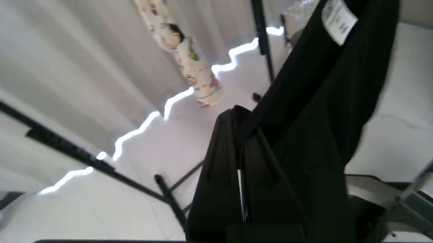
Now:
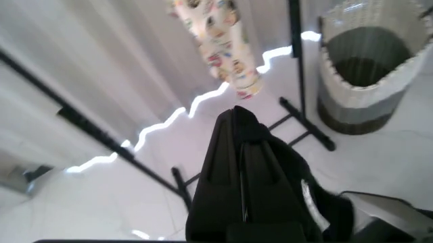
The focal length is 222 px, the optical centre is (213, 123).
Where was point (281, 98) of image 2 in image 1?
[255, 94]
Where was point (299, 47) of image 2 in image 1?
[266, 43]
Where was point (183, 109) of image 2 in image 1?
[157, 112]
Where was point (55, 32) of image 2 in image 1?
[9, 46]
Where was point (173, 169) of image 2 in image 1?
[156, 176]
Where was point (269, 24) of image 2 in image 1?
[234, 23]
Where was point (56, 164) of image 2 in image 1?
[27, 188]
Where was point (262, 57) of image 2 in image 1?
[229, 54]
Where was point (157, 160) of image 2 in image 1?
[138, 168]
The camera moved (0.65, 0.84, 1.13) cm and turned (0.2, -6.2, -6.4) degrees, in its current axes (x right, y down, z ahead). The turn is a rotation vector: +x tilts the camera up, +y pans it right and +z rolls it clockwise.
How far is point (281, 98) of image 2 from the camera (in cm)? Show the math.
Same point in image 1: (255, 94)
Lens distortion: small
With the camera's turn undone = (255, 94) rotated by (-0.2, 6.2, 6.4) degrees = (283, 100)
Parallax in x = 283 - 281 = 2 px, too small to triangulate
Estimated depth ≈ 122.3 cm
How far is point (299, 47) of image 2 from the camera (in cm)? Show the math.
Same point in image 1: (266, 43)
Lens distortion: small
With the camera's turn undone = (266, 43) rotated by (-0.2, 6.2, 6.4) degrees = (301, 49)
Parallax in x = 301 - 299 = 2 px, too small to triangulate
Estimated depth ≈ 76.8 cm
